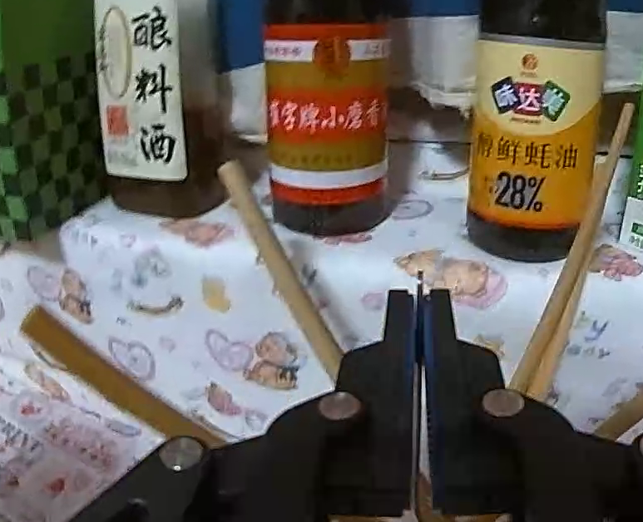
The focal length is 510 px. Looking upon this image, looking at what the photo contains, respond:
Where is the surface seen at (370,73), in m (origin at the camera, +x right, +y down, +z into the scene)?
(0.021, -0.085, 0.220)

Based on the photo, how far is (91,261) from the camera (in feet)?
0.878

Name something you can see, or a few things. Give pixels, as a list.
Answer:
- thin metal utensil (422, 278)

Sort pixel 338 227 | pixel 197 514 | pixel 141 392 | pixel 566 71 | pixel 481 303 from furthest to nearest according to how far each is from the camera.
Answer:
pixel 338 227 > pixel 481 303 > pixel 566 71 > pixel 141 392 > pixel 197 514

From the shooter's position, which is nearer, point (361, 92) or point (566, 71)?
point (566, 71)

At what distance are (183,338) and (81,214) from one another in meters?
0.095

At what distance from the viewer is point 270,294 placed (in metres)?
0.241

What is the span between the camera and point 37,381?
34.4 cm

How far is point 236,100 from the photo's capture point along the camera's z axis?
27.6 centimetres

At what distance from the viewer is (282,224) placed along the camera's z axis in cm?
26.1

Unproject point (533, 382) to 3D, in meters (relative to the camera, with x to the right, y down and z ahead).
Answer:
(0.078, 0.049, 0.179)

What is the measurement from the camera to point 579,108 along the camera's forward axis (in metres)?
0.181

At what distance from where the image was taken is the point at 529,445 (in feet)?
0.234

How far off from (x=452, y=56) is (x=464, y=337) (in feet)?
0.440

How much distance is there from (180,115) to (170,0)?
0.192ft

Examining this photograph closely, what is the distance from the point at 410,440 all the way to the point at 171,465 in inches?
1.53

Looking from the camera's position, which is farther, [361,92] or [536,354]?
[361,92]

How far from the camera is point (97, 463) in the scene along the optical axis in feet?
0.955
